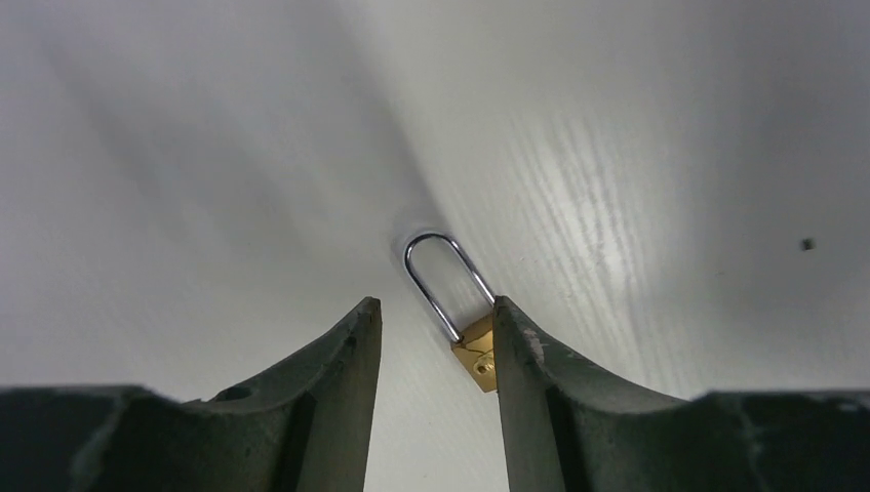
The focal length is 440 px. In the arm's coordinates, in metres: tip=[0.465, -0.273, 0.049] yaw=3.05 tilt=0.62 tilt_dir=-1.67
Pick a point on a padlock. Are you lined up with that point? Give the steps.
Padlock: at (469, 340)
Going straight down, the gripper lands at: (436, 273)
Gap right in the image ≈ 0.012 m
Gap up in the image ≈ -0.026 m
Image right, in the arm's axes = (cos(yaw), sin(yaw)) = (cos(3.05), sin(3.05)) = (-0.996, 0.091)
Image up, in the arm's axes = (-sin(yaw), cos(yaw)) = (-0.091, -0.996)
Move = gap right · image right + gap up · image up = 0.012 · (-0.996, 0.091) + (-0.026) · (-0.091, -0.996) = (-0.010, 0.027) m
Target = tip + move = (0.465, -0.273) + (-0.010, 0.027) = (0.455, -0.246) m
Length of the move = √((-0.010)² + 0.027²) = 0.029 m
Lined up (within 0.02 m)? 0.029 ≥ 0.02, so no
